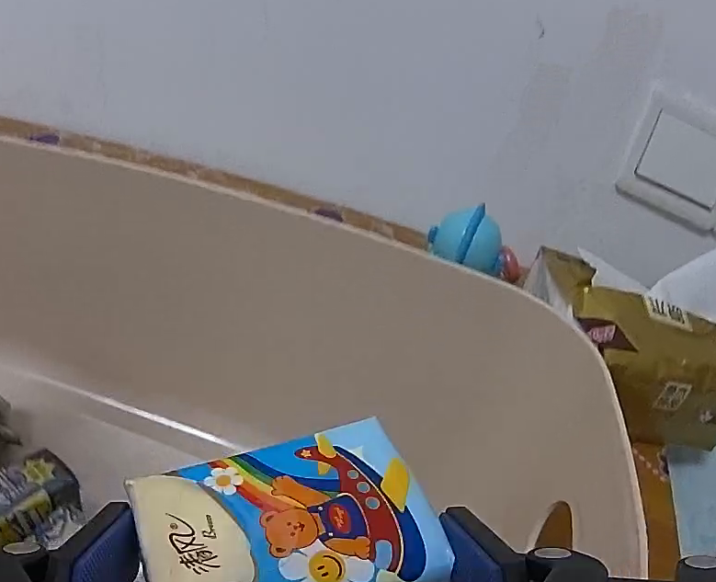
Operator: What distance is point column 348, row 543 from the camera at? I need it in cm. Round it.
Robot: Roughly 12 cm.
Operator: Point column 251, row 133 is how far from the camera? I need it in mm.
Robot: Roughly 530 mm.
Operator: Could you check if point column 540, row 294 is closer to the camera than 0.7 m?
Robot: Yes.
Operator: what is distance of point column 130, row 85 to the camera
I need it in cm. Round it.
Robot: Roughly 53 cm.
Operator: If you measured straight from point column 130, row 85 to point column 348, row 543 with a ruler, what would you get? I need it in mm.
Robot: Roughly 495 mm.
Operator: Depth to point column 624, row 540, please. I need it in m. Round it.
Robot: Roughly 0.16 m.
